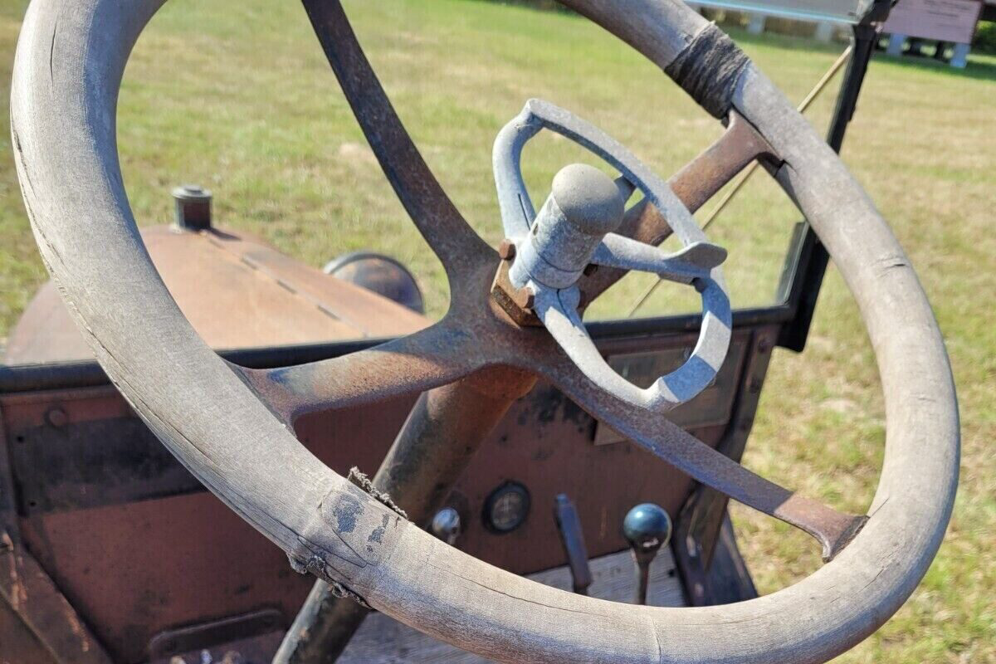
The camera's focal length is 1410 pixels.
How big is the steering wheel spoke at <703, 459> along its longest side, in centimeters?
Roughly 17.3cm.
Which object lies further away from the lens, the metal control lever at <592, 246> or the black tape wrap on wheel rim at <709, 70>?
The black tape wrap on wheel rim.
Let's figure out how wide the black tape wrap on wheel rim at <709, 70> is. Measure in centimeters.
Roughly 4.6cm.
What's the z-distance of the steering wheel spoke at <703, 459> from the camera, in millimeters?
Roughly 691mm.
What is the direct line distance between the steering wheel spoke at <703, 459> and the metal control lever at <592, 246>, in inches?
Roughly 5.1in.
